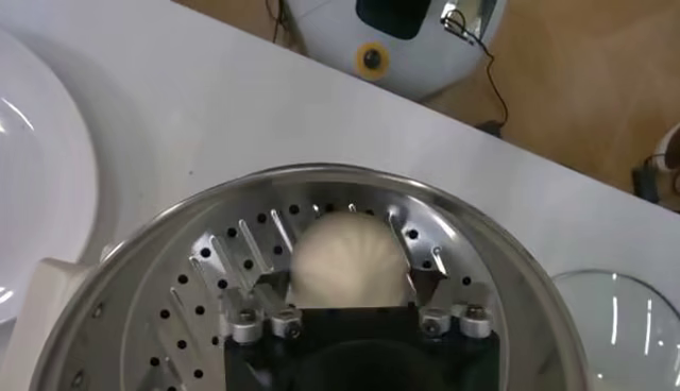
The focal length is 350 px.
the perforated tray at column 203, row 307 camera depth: 24.7 centimeters
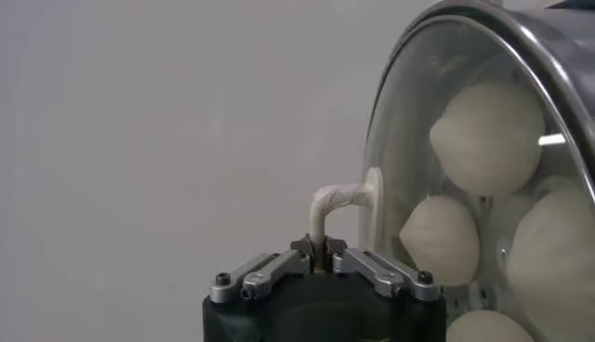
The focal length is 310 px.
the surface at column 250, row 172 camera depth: 54.0 centimeters
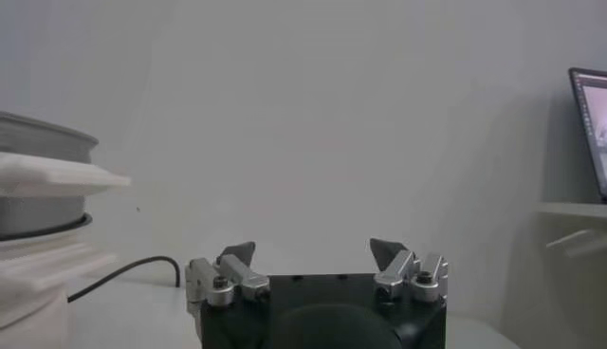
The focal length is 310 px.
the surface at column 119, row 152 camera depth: 55.8 centimeters
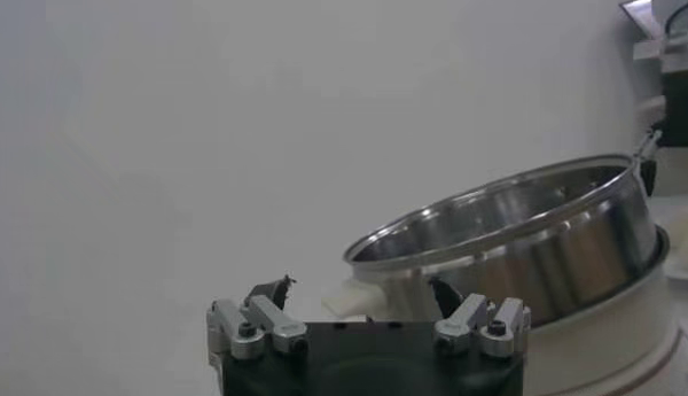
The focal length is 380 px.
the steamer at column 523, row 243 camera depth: 27.0 centimeters
